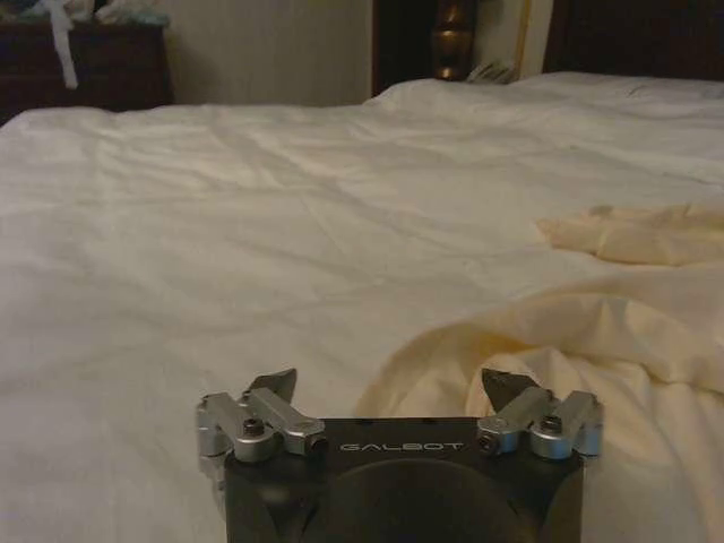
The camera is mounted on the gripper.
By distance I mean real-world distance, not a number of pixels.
(1) need distance the point at (256, 114) to the point at (287, 19)
Solution: It's about 237 centimeters.
(2) For this image, is the point at (256, 114) less than 54 centimeters away from the camera? Return a boolean.
Solution: false
(3) Which has the larger distance to the camera, the point at (287, 19) or the point at (10, 447)?
Solution: The point at (287, 19) is the more distant one.
